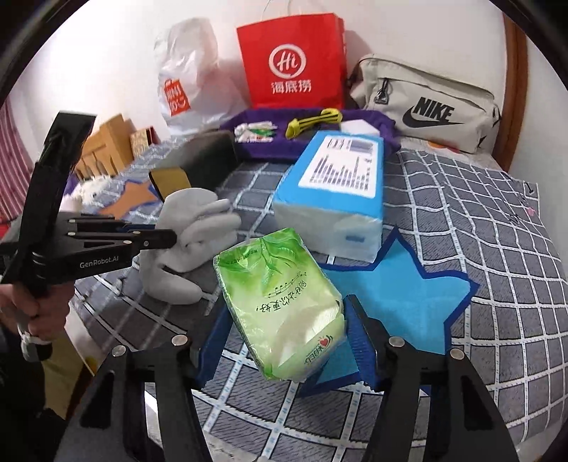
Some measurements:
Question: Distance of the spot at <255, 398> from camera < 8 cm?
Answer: No

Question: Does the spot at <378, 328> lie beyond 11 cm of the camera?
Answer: No

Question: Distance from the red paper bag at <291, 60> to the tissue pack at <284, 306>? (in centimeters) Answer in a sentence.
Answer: The distance is about 49.6 cm.

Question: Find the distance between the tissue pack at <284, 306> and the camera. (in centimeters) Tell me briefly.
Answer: Looks like 9.9 cm.

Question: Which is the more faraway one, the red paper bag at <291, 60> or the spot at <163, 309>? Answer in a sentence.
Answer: It's the red paper bag at <291, 60>.

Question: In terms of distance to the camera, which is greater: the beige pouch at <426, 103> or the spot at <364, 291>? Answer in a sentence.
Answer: My answer is the beige pouch at <426, 103>.

